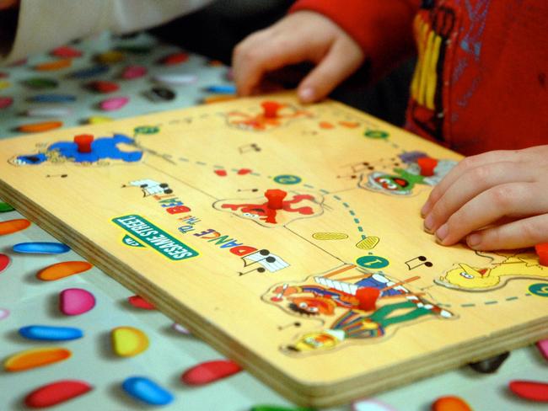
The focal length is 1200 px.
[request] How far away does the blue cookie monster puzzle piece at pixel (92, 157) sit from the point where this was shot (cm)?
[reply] 70.9 centimetres
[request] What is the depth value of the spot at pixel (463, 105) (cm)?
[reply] 78.3 centimetres
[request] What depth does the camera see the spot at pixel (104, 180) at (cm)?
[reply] 67.5 centimetres
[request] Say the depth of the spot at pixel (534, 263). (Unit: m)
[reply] 0.617 metres
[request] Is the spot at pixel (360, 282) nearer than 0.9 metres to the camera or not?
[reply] yes
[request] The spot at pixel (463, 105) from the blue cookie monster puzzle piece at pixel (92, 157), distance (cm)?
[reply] 24.6 centimetres
